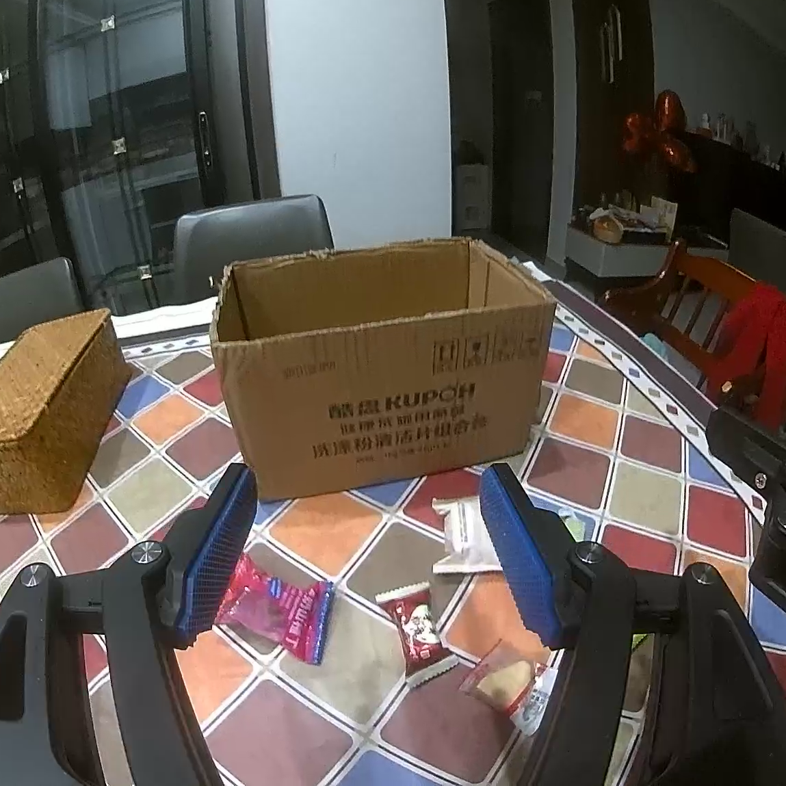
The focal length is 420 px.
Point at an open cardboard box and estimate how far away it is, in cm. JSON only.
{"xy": [380, 362], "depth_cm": 26.3}
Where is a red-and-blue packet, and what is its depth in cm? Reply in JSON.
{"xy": [281, 609], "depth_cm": 21.8}
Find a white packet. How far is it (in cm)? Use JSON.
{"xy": [466, 537], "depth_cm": 25.8}
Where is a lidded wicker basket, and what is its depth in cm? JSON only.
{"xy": [35, 410], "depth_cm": 28.6}
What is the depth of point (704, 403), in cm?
37.2
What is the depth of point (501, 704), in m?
0.173
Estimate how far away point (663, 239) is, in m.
2.040
